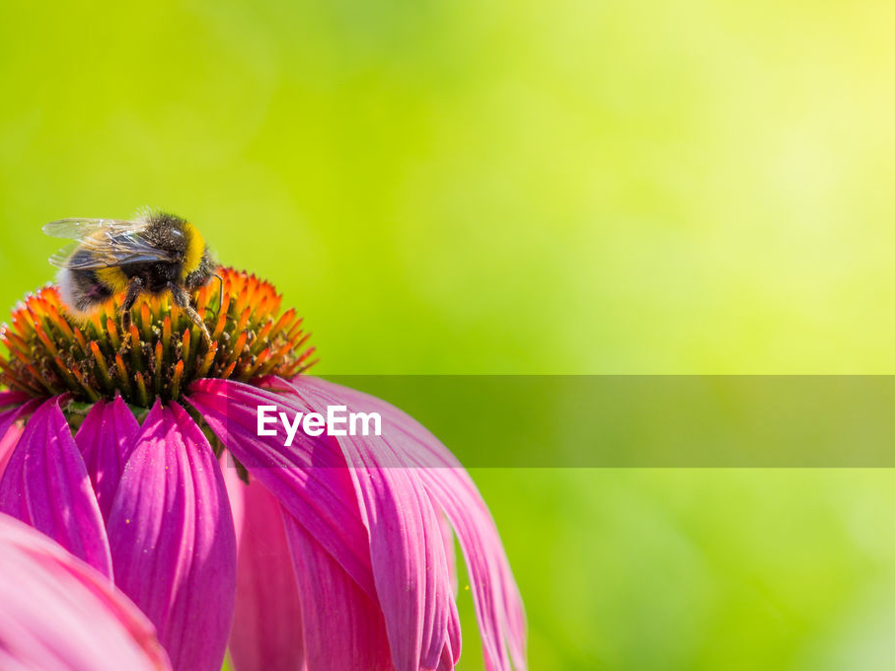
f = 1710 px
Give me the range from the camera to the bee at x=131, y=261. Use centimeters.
Its depth is about 18.6 centimeters.
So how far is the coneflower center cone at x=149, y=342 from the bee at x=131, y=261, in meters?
Around 0.009 meters, point to point.
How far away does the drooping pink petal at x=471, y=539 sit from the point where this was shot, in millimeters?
That's 179 millimeters.
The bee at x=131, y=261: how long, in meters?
Roughly 0.019 meters at its longest.
